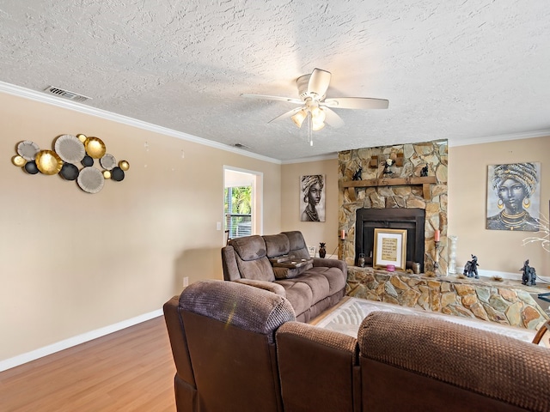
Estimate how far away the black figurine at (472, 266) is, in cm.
389.8
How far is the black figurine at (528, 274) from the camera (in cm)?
352.5
